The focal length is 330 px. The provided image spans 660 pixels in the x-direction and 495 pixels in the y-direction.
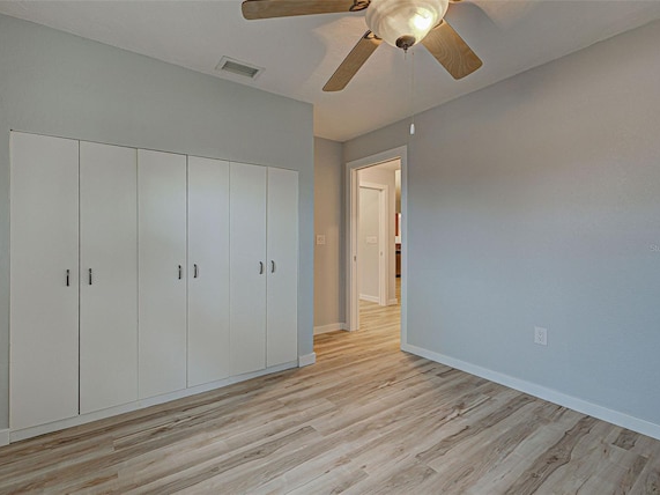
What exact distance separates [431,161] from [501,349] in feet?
6.15

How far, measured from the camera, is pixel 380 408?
7.75 ft

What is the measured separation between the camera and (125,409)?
2.27 metres

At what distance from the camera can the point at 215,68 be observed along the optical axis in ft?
8.32

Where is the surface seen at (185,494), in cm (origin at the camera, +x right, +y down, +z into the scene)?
(-69, 118, 153)

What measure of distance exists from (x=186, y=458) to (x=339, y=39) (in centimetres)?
275

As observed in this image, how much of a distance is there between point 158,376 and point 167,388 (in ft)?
0.38

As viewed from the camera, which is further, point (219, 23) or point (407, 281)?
point (407, 281)

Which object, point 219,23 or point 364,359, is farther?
point 364,359

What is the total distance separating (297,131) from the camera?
314 cm

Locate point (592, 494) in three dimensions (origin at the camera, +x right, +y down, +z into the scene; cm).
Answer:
(126, 118, 160)

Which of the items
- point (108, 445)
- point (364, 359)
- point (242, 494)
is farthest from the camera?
point (364, 359)

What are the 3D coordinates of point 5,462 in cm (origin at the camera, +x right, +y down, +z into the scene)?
(-178, 118, 173)

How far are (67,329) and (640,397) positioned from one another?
368 cm

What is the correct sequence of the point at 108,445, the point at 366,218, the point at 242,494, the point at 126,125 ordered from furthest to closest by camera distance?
the point at 366,218 → the point at 126,125 → the point at 108,445 → the point at 242,494

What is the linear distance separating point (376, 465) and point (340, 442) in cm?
27

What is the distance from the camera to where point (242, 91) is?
2797 millimetres

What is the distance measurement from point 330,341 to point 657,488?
2.79 meters

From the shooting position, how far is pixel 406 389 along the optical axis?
8.79ft

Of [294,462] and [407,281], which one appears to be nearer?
[294,462]

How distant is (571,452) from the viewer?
1907 mm

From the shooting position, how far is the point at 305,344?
321 centimetres

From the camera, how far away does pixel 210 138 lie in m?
2.63
